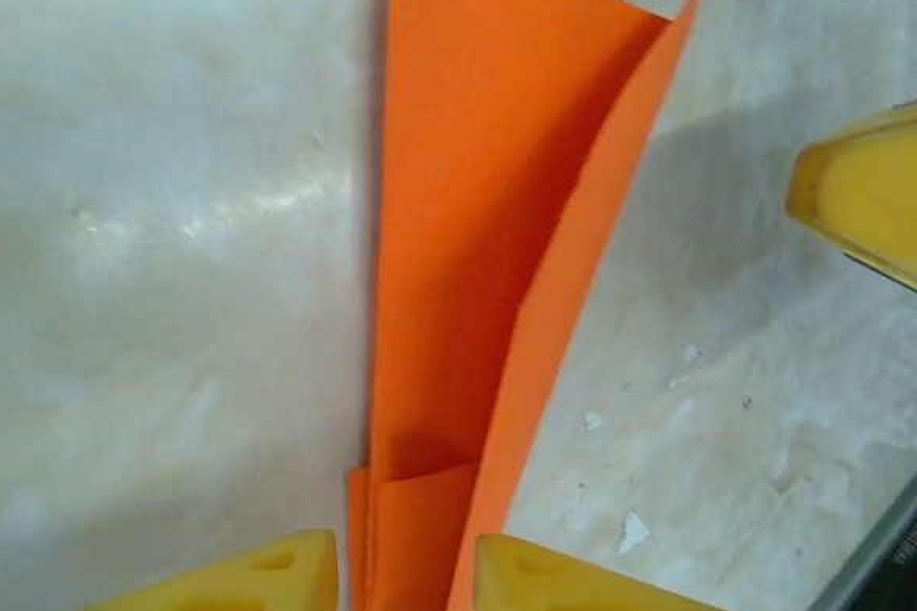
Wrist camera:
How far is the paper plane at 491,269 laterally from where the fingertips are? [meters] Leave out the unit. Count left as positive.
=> -0.018
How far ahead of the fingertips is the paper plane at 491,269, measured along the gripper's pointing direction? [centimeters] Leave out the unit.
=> 6.0
